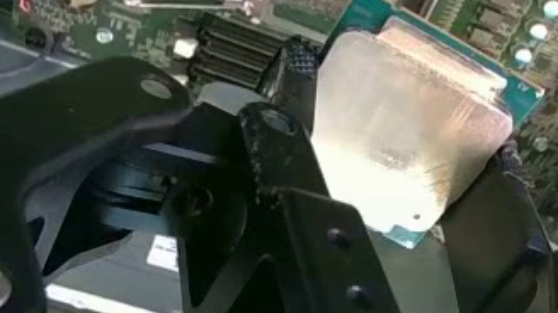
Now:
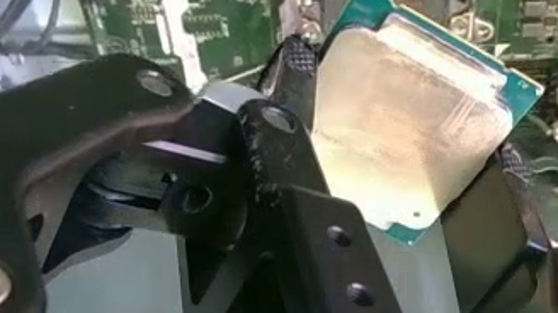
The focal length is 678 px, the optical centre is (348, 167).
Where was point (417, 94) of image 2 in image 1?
[418, 96]
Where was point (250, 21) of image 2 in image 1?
out of view
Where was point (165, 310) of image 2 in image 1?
hidden
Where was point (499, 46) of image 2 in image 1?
hidden
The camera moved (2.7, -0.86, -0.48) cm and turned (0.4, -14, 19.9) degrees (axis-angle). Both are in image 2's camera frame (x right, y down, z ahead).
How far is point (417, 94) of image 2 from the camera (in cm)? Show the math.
In image 1: (418, 96)
Lens distortion: small
Corrected for the turn = (418, 96) rotated by (-0.4, 14, -19.9) degrees = (560, 47)
Disparity in x = 560 - 417 = 143 px
Pixels from centre = 560 - 348 = 212 px
Depth = (focal length * move right - pixels from centre * move ahead) / disparity = (678 * 2.7 - 212 * (-0.48)) / 143 = (1830.6 - (-101.76)) / 143 = 1932.36 / 143 = 13.5 cm
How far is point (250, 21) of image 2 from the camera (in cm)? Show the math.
In image 1: out of view, so can't triangulate
Depth by eye ~ 32.0 cm
